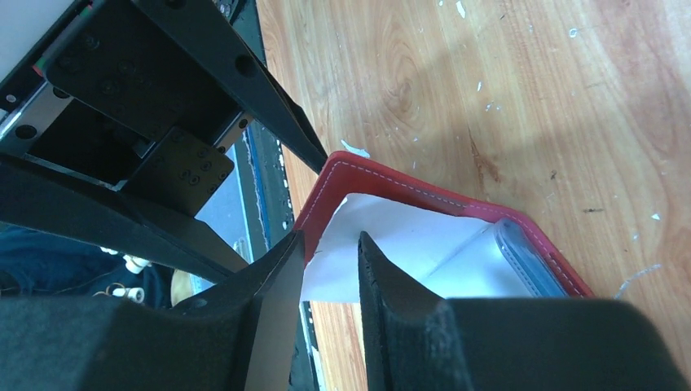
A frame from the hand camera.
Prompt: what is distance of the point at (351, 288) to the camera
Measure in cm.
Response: Roughly 18.4 cm.

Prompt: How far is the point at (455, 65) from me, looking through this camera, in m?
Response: 0.168 m or so.

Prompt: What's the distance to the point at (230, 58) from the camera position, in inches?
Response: It's roughly 5.3 in from the lens.

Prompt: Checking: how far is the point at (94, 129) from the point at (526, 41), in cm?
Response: Somewhere around 18.1 cm.

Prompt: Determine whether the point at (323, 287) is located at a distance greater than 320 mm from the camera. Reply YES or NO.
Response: NO

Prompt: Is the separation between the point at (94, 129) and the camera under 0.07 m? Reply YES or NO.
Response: NO

